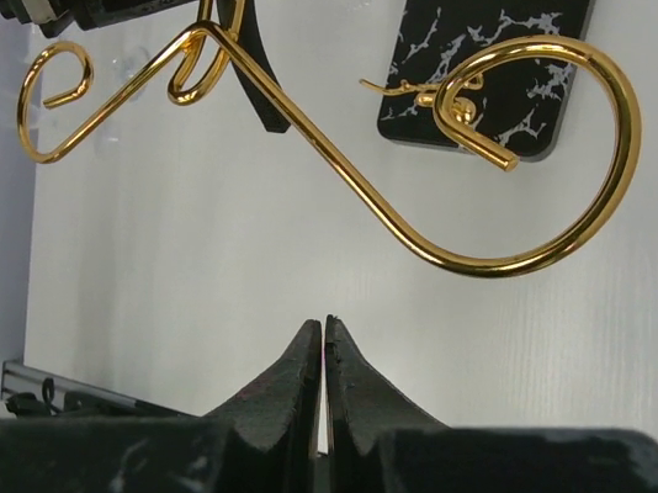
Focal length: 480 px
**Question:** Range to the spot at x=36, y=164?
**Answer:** It's roughly 79.4 centimeters from the lens.

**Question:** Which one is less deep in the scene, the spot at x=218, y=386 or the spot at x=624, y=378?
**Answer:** The spot at x=624, y=378, I think.

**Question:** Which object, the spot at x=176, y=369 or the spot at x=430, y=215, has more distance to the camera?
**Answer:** I'd go with the spot at x=176, y=369.

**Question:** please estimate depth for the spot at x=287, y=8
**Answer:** 49.2 centimeters, roughly.

